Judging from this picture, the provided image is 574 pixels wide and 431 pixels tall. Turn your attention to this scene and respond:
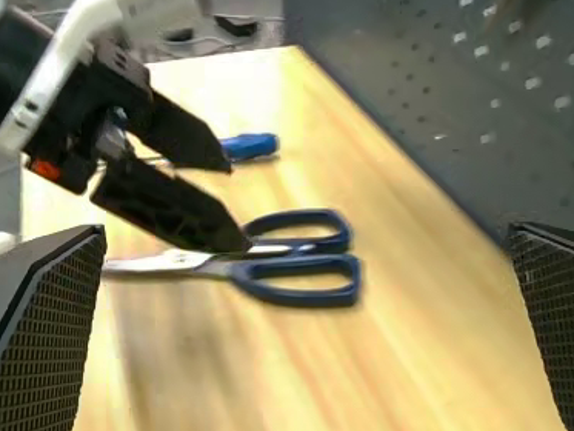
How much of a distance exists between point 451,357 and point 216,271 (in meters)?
0.15

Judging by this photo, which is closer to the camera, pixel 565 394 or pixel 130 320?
pixel 565 394

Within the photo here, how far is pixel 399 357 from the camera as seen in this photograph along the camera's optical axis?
1.105 feet

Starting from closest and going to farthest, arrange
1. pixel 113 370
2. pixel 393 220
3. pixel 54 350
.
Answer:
1. pixel 54 350
2. pixel 113 370
3. pixel 393 220

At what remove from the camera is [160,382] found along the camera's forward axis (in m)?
0.32

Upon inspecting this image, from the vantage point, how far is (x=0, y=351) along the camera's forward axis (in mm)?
65

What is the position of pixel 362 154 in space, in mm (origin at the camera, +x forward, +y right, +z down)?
(486, 59, -49)

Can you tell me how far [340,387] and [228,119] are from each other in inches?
11.45

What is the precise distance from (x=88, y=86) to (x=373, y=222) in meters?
0.24

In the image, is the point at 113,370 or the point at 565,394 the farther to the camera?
the point at 113,370

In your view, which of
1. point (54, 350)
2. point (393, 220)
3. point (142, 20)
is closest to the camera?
point (54, 350)

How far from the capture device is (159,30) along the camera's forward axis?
242 mm

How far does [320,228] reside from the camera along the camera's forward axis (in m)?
0.43

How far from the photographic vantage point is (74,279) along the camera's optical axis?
0.09 meters

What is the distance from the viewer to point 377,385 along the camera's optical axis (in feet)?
1.06

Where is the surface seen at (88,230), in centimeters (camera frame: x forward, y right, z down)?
(9.7, -3.3, 0.2)

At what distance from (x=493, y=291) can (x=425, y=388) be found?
0.288 ft

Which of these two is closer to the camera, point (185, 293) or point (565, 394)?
point (565, 394)

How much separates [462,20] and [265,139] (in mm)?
172

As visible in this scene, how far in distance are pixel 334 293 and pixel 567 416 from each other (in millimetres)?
269

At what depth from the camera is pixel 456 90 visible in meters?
0.46

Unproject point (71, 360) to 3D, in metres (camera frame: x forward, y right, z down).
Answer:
(0.086, -0.031, 0.021)

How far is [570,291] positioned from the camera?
3.57 inches
